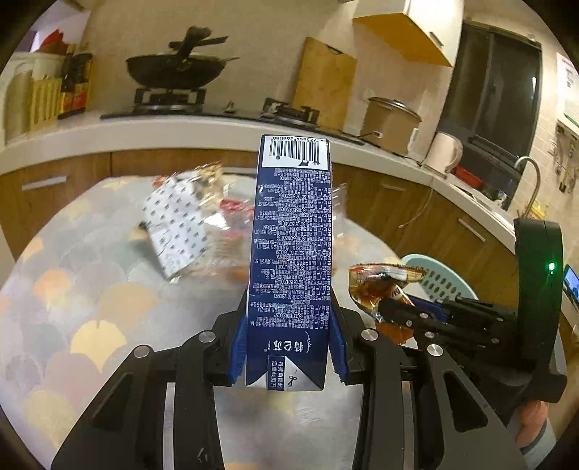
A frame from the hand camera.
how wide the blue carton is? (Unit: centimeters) 3.6
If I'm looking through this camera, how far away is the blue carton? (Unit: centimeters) 9.9
